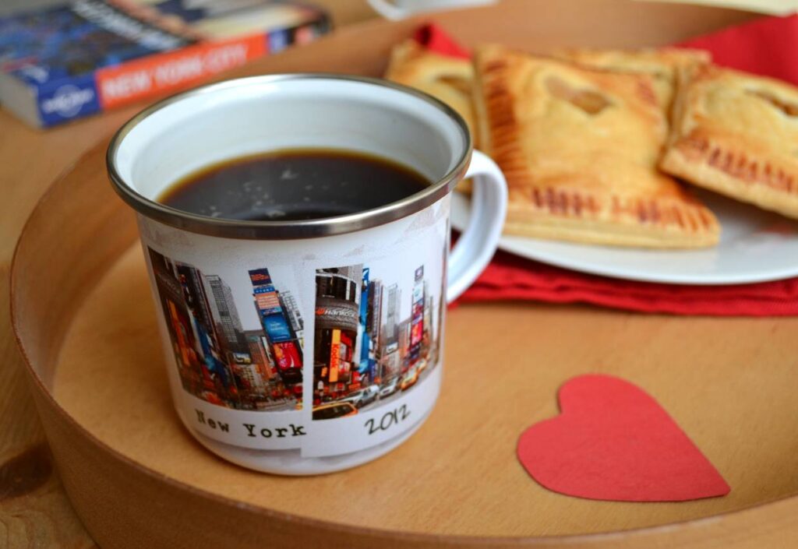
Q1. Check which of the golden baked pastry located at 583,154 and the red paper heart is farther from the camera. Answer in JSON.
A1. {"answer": "golden baked pastry"}

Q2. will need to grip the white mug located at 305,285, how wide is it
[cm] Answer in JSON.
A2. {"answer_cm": 8.3}

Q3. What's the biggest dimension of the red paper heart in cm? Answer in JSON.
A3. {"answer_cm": 5.5}

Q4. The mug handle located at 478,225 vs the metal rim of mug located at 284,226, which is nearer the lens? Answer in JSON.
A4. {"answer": "metal rim of mug"}

